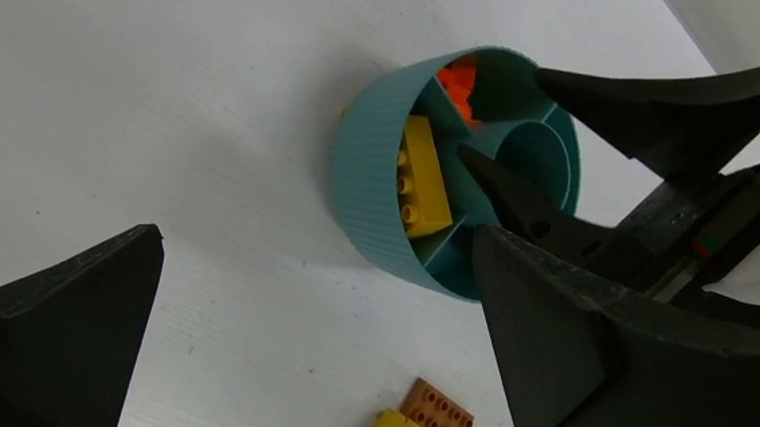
Input: To drag the round teal plastic dish located at (525,130) away from the centre of the photo, which way should it be pulled, left or right?
Output: right
Input: Would you need to subtract from the round teal plastic dish located at (525,130)'s x-coordinate to reach the centre's x?
Output: yes
